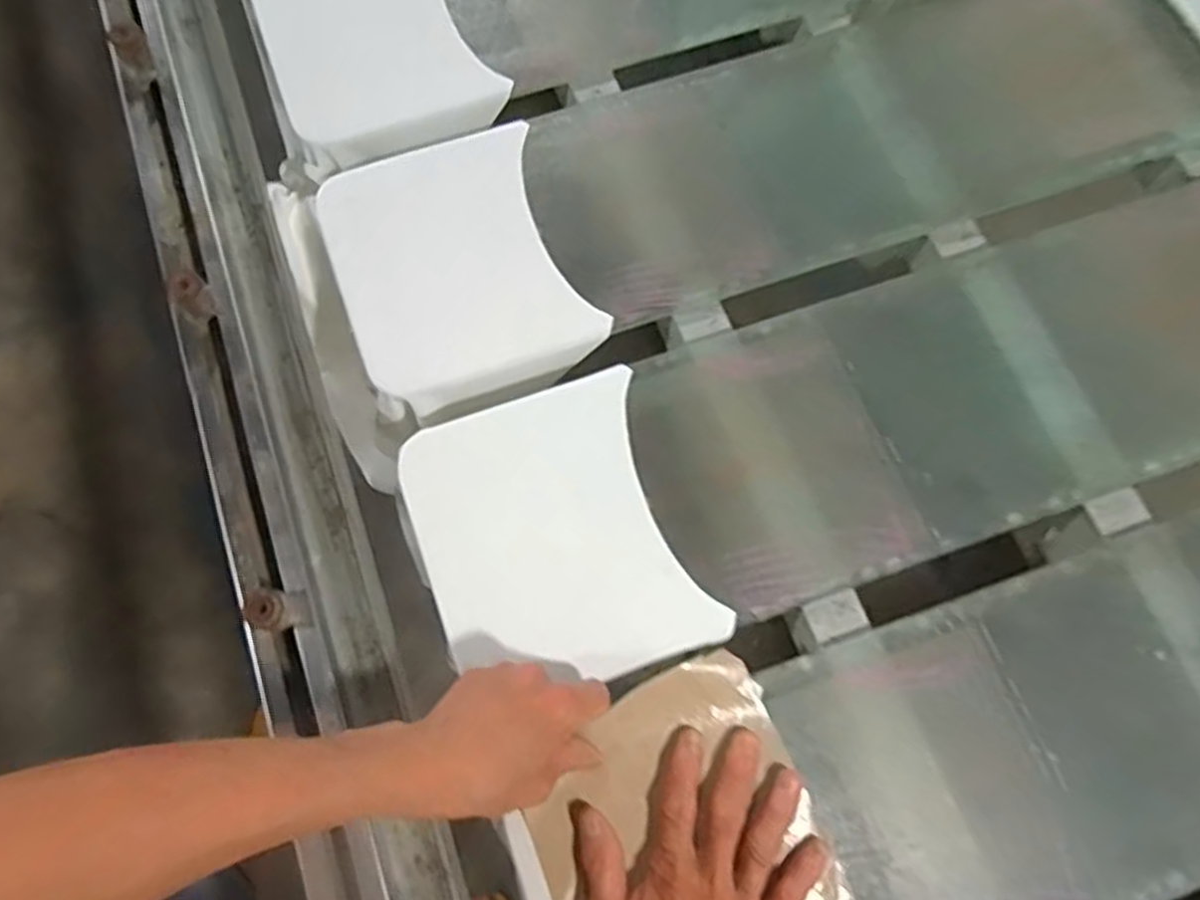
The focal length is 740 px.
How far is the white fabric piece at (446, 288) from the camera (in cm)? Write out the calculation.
Opposite edges: (421, 149), (505, 389)
Real span ≈ 20.0 cm
Span in pixels = √((505 - 421)² + (389 - 149)²) = 254 px
Distance = focal length × real span / span in pixels = 740 × 20.0 / 254 = 58.3 cm
